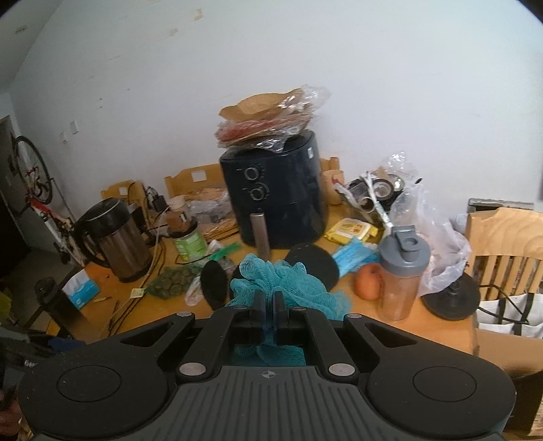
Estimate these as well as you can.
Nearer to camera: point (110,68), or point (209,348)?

point (209,348)

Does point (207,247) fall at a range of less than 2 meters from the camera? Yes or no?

yes

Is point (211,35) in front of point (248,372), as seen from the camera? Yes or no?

no

